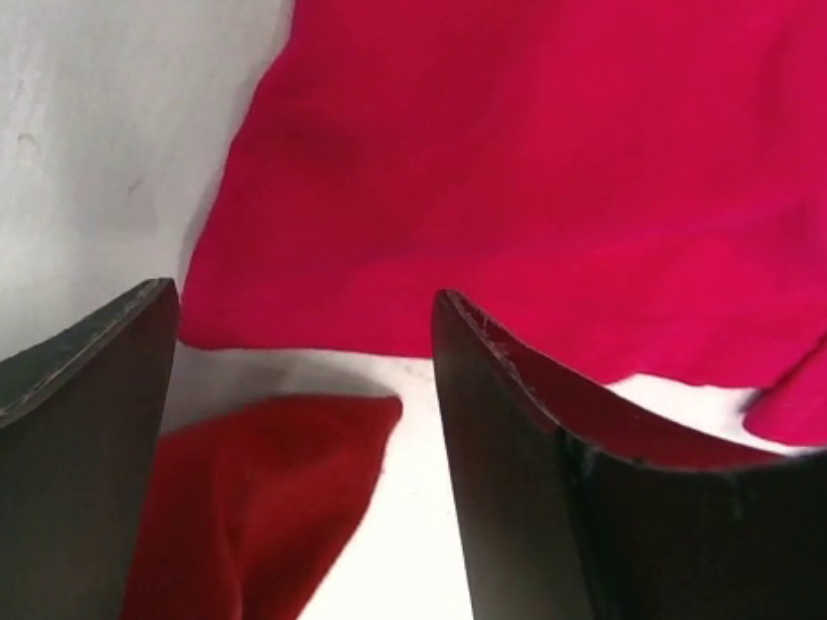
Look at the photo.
<question>Fingertips to the pink shirt near [597, 54], what's the distance? I need it in centimetres.</question>
<answer>8 cm</answer>
<question>What distance is the darker brick-red t-shirt near [259, 502] from the robot's fingertips? I need it in centimetres.</question>
<answer>6 cm</answer>
